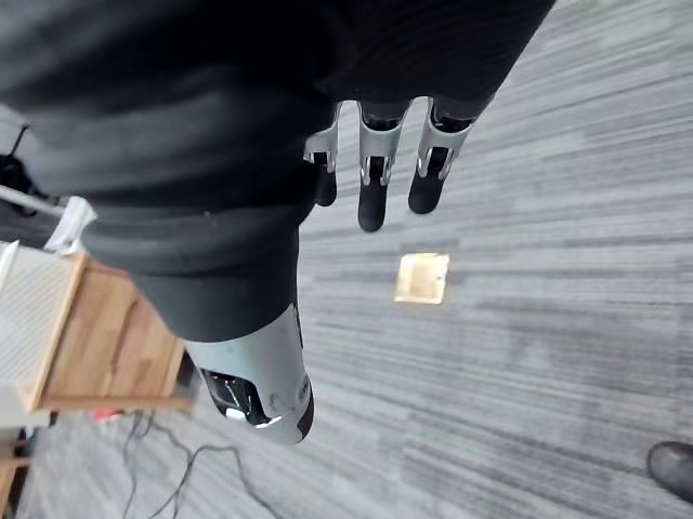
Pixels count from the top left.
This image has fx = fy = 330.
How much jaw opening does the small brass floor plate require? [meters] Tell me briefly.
Close to 0.104 m.
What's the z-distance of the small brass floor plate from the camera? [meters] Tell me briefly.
Looks like 0.710 m.
